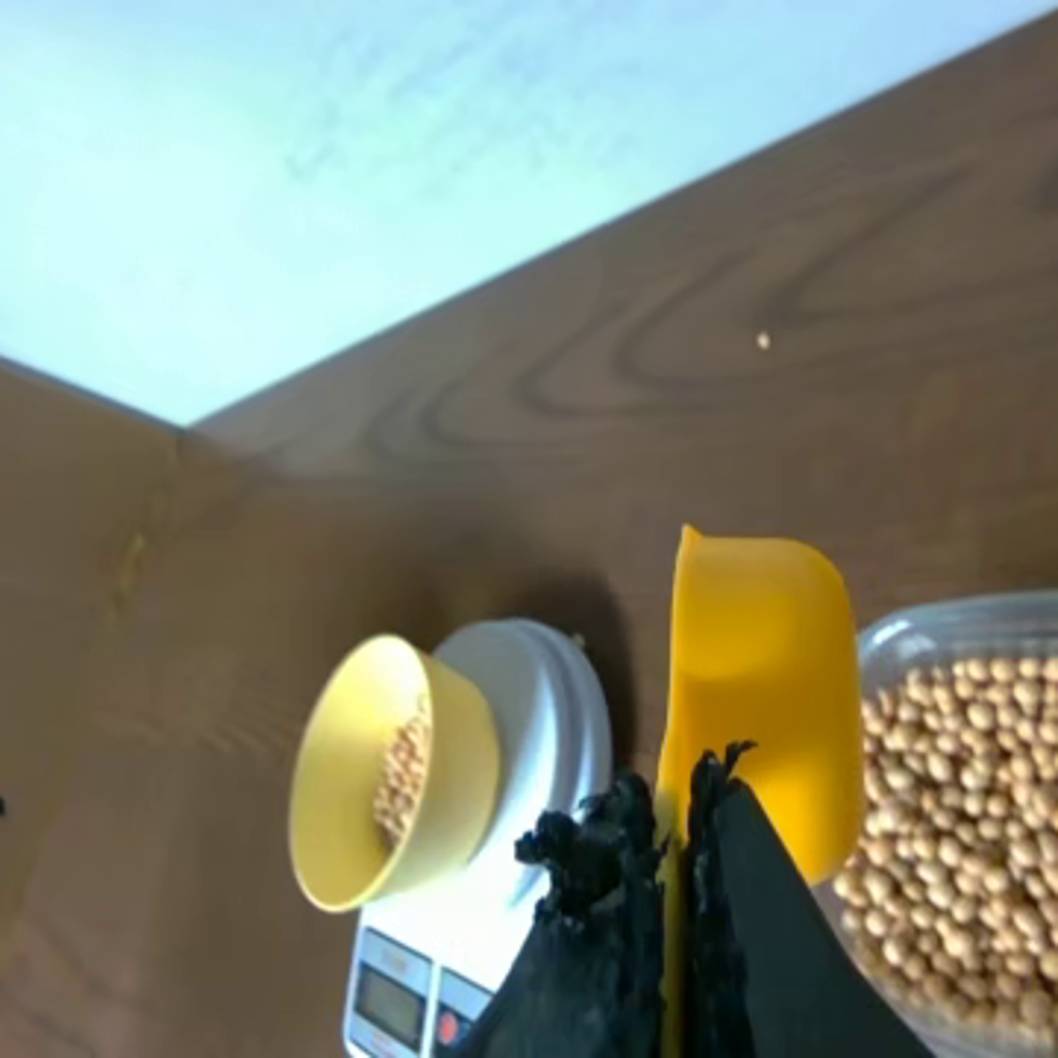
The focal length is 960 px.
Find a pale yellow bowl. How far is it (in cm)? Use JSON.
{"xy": [324, 827], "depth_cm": 45.3}
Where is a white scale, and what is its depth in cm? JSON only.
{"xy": [436, 936], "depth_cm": 44.1}
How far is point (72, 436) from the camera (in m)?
1.06
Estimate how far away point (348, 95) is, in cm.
52.4
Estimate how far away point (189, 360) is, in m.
0.93
